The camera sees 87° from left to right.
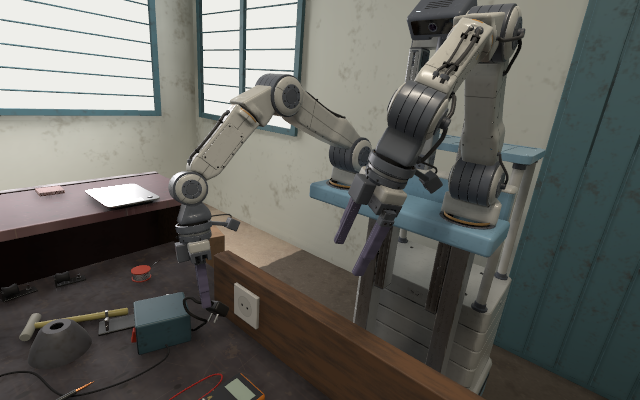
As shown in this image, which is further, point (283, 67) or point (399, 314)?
point (283, 67)

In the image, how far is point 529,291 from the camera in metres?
1.72

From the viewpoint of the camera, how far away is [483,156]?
746 millimetres

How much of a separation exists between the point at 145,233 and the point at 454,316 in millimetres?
1294

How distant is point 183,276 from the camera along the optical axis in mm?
1030

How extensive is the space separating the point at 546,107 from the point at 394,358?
5.070 feet

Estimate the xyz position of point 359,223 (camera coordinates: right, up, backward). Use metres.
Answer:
(0.281, -0.167, -2.395)

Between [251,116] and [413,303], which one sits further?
[413,303]

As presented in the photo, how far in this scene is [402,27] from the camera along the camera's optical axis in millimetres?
1940

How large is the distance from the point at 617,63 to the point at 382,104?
3.629ft

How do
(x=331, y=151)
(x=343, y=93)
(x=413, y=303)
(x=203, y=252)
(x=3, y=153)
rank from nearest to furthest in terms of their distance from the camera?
(x=203, y=252)
(x=331, y=151)
(x=413, y=303)
(x=343, y=93)
(x=3, y=153)

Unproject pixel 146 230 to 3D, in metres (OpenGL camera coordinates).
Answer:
(-0.770, -0.135, -1.491)

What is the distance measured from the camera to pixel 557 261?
5.307ft

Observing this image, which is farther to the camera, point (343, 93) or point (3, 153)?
point (3, 153)

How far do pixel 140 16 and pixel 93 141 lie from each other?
1142 mm

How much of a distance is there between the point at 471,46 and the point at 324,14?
2.08m

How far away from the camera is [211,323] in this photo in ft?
2.76

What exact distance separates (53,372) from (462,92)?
194.5cm

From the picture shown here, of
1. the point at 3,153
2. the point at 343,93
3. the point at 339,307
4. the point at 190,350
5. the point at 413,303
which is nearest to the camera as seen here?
the point at 190,350

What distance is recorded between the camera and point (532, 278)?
1.70 m

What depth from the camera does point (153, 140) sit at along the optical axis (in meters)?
3.24

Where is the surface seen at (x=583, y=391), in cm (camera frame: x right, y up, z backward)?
(127.7, -92.8, -162.9)

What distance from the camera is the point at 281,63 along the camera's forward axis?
258.6cm
